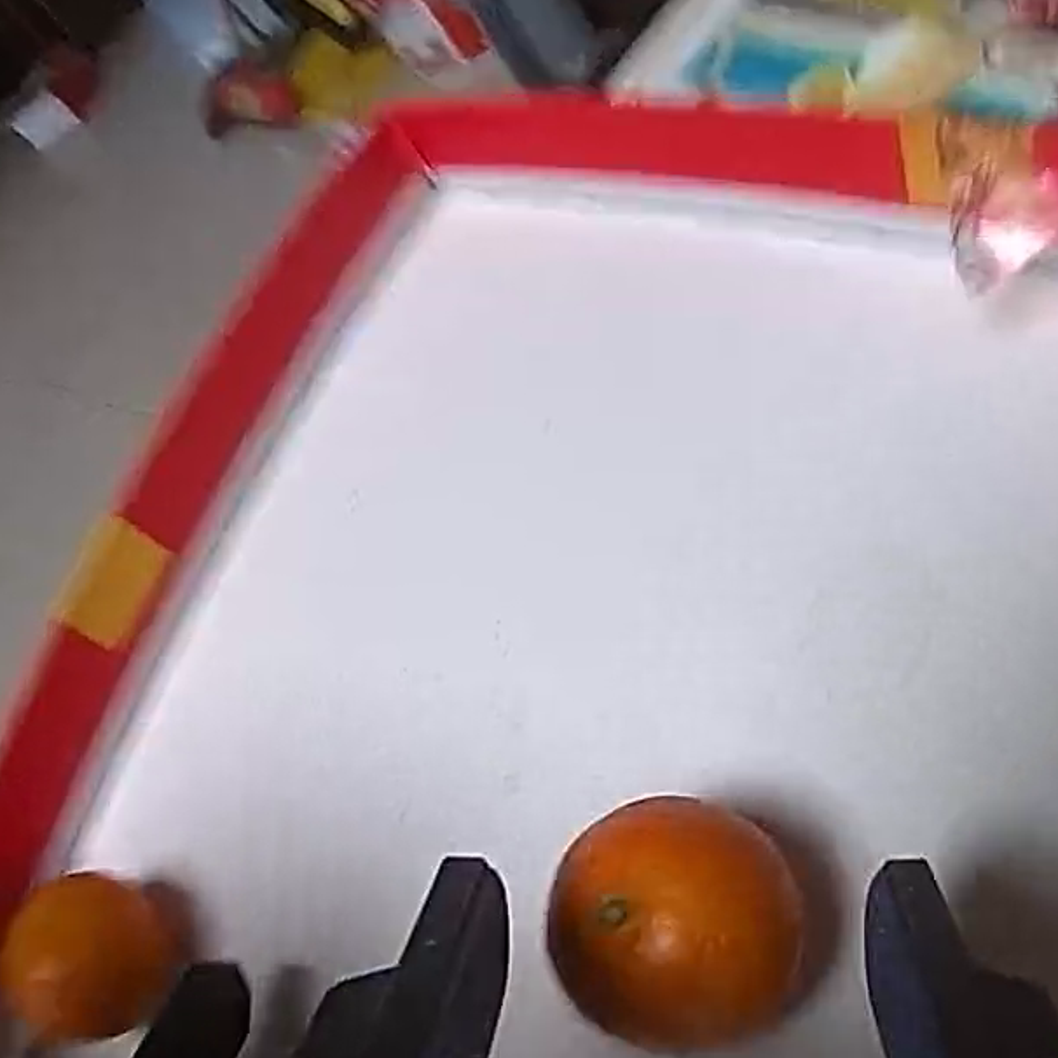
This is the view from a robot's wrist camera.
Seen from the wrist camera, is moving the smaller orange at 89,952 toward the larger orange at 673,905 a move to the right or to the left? Right
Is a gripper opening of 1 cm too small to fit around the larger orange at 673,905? Yes
